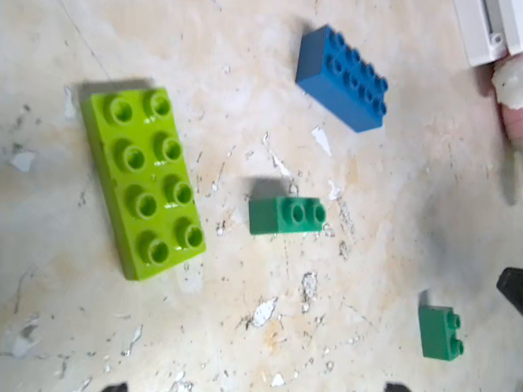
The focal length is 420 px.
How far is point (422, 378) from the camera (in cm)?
29.3
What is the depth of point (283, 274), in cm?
21.2
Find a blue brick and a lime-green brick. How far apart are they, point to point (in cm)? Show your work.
Blue brick: at (338, 77), depth ≈ 23.8 cm
Lime-green brick: at (135, 142), depth ≈ 15.4 cm
Difference across the image ≈ 9.9 cm
Depth difference = 23.8 - 15.4 = 8.4 cm
Straight-line distance = √(difference across the image² + depth difference²) = √(9.9² + 8.4²) = 13.0 cm
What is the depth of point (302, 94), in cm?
24.5
